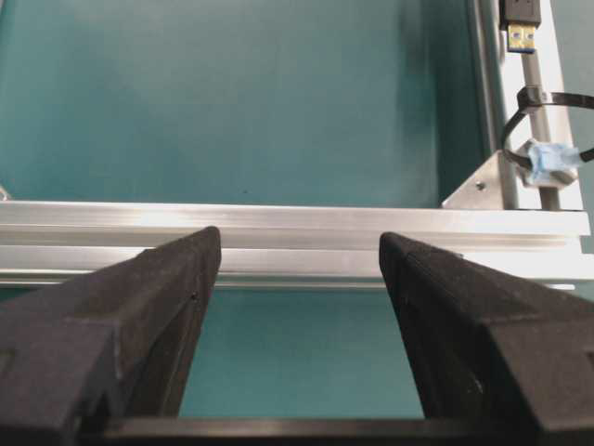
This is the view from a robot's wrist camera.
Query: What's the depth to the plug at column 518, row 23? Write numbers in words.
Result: twenty-six centimetres
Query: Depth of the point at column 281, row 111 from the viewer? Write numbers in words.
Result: twenty-nine centimetres
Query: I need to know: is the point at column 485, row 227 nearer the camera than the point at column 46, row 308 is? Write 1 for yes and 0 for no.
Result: 0
